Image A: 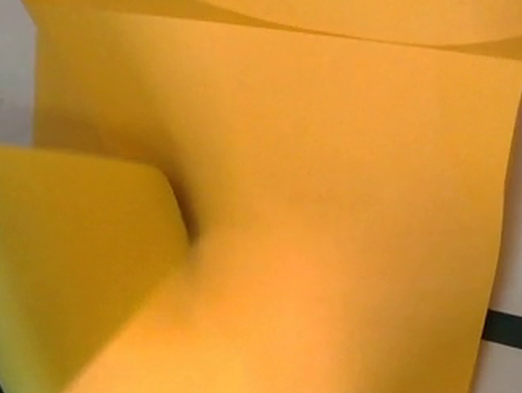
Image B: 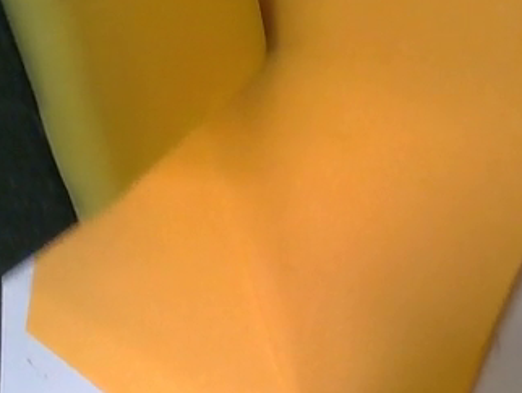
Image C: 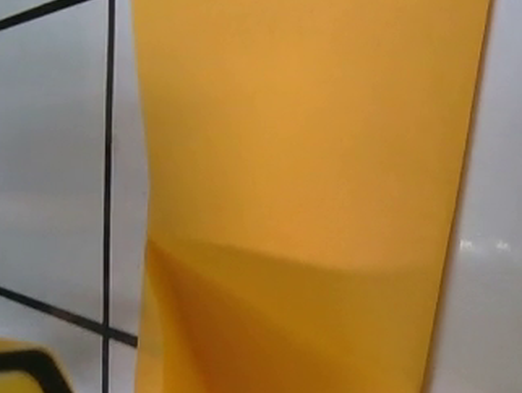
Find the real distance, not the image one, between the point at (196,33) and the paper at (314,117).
4.6 centimeters
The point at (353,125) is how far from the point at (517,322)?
4.9 centimeters
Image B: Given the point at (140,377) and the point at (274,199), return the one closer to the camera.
the point at (274,199)
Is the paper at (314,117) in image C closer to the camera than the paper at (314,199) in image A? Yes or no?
no
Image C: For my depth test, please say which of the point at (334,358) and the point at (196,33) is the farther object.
the point at (196,33)
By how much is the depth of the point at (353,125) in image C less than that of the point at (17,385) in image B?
2.5 centimeters
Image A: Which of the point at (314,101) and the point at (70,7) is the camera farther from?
the point at (70,7)
